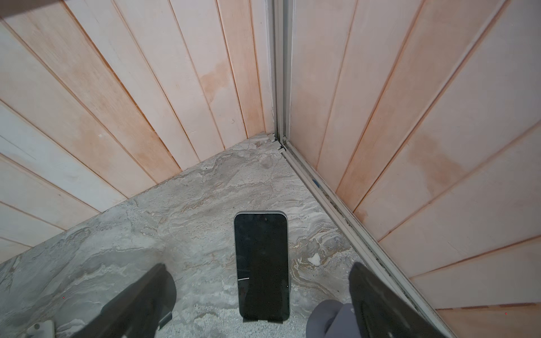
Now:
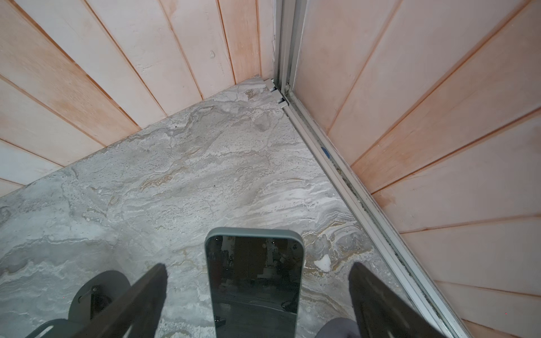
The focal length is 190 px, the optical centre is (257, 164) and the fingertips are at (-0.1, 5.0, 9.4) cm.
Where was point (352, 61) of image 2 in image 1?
[320, 121]
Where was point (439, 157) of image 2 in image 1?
[377, 175]
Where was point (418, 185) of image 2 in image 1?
[374, 197]
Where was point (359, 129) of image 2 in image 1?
[334, 163]
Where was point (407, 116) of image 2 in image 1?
[355, 151]
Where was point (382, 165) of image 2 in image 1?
[353, 187]
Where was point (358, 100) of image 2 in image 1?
[329, 144]
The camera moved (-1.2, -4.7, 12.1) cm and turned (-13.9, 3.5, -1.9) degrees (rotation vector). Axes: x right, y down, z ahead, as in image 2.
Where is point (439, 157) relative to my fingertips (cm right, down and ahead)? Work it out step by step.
Same point in image 1: (377, 175)
Lens distortion: small
Without the rotation = (377, 175) rotated by (13.9, -3.5, 1.9) degrees = (363, 133)
Parallax in x = 363 - 439 = -76 px
Pixels from centre = 363 - 257 = 106 px
Depth = (focal length * move right - pixels from centre * move ahead) / parallax = (190 * (-1.2) - 106 * 12.1) / (-76) = (-228 - 1282.6) / (-76) = -1510.6 / (-76) = 19.9 cm
Right of the camera = (x - centre x) * depth / focal length = (439 - 257) * 19.9 / 190 = 19.1 cm
Down from the camera = (y - centre y) * depth / focal length = (157 - 164) * 19.9 / 190 = -0.7 cm
From the fingertips = (right, down, depth) - fingertips = (19.1, -0.7, 19.9) - (-0.1, 5.0, 9.4) = (19.2, -5.7, 10.5) cm
Is that point where the fingertips would close? no
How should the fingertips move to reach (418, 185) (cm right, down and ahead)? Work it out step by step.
Same point in image 1: (374, 197)
Lens distortion: small
Without the rotation = (374, 197) rotated by (13.9, -3.5, 1.9) degrees = (357, 154)
Parallax in x = 357 - 418 = -61 px
Pixels from centre = 357 - 257 = 100 px
Depth = (focal length * move right - pixels from centre * move ahead) / parallax = (190 * (-1.2) - 100 * 12.1) / (-61) = (-228 - 1210) / (-61) = -1438 / (-61) = 23.6 cm
Right of the camera ≈ 20.2 cm
Down from the camera ≈ 2.4 cm
From the fingertips = (right, down, depth) - fingertips = (20.2, 2.4, 23.6) - (-0.1, 5.0, 9.4) = (20.3, -2.6, 14.2) cm
Is that point where the fingertips would close? no
